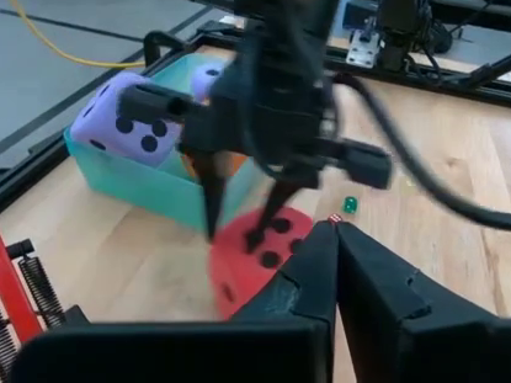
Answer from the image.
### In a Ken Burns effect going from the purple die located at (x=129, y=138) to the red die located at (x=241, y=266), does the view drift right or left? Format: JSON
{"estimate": "right"}

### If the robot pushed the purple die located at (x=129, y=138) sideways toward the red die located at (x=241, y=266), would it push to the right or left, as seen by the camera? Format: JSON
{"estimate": "right"}

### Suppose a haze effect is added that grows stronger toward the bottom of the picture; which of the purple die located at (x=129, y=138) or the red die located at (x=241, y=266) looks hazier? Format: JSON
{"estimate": "the red die"}

